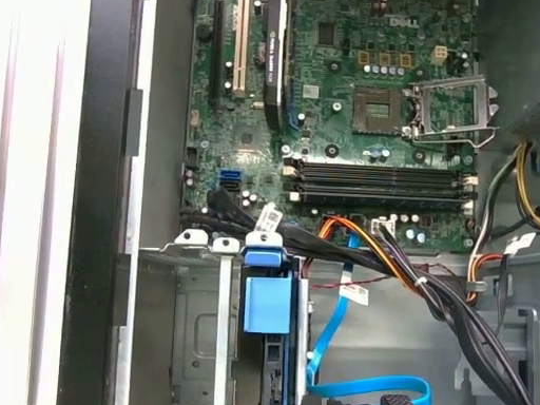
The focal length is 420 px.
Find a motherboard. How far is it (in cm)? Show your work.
Position in the image: (340, 104)
Edge pixels: (190, 106), (484, 126)
Span in pixels = √((484 - 190)² + (126 - 106)²) = 295 px
True span ≈ 24.4 cm
Depth = focal length × true span / span in pixels = 420 × 24.4 / 295 = 34.7 cm
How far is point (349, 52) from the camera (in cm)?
36.1
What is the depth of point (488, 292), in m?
0.321
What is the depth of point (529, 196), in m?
0.374
